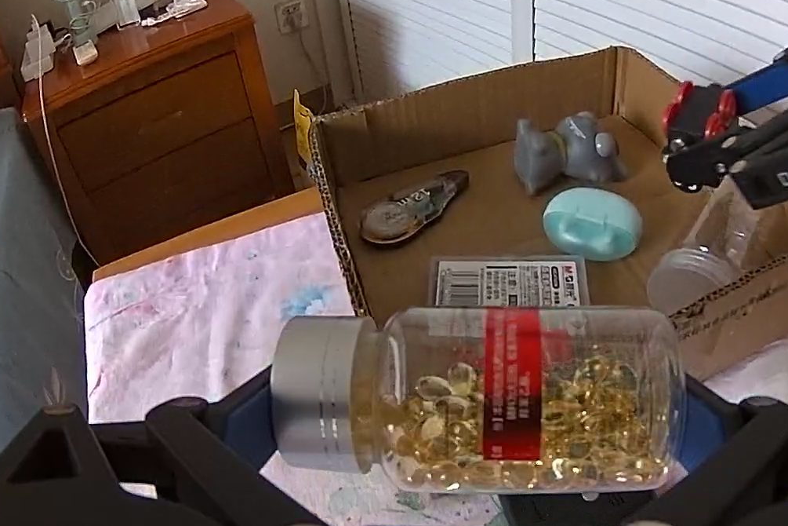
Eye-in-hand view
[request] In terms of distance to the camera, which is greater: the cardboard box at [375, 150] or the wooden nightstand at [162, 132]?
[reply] The wooden nightstand
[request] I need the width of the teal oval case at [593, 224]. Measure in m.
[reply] 0.058 m
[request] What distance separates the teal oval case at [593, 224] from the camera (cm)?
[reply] 33.4 cm
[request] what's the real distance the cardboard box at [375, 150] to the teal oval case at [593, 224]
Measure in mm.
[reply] 170 mm
